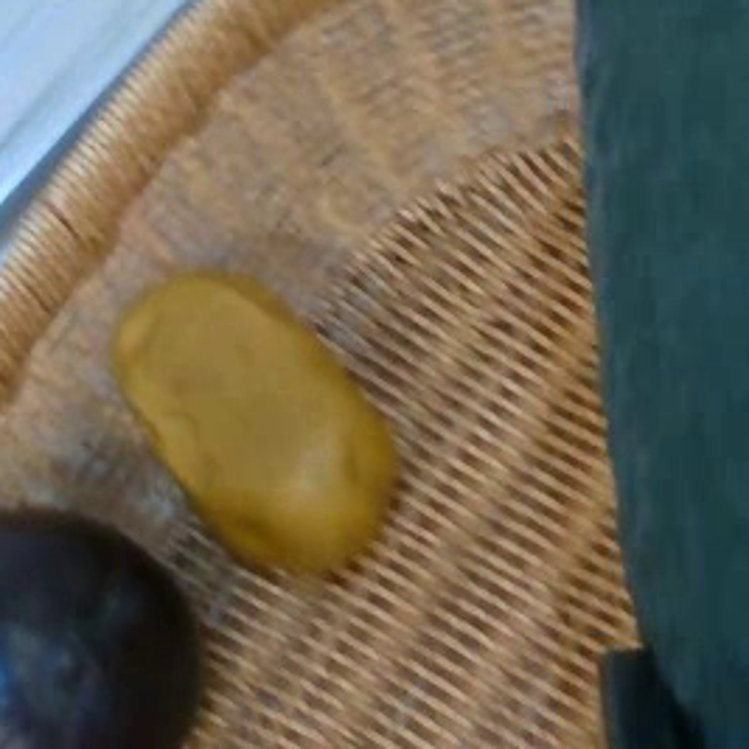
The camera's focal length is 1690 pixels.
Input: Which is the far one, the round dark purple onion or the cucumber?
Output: round dark purple onion
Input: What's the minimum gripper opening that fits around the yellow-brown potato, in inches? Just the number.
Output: 1.9
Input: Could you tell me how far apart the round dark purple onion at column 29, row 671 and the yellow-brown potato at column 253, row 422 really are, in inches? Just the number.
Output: 3.1
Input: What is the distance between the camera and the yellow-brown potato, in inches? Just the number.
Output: 16.3
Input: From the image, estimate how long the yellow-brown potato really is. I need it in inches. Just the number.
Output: 3.5
